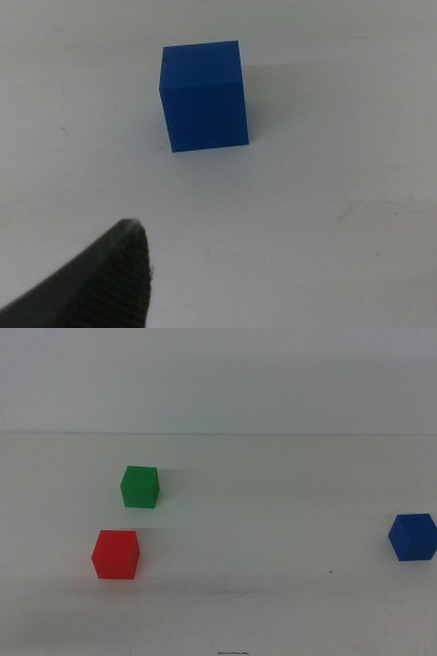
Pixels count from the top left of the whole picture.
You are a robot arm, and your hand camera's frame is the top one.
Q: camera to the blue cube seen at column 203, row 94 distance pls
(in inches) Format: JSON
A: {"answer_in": 12.9}
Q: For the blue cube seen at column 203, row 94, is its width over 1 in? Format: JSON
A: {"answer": true}
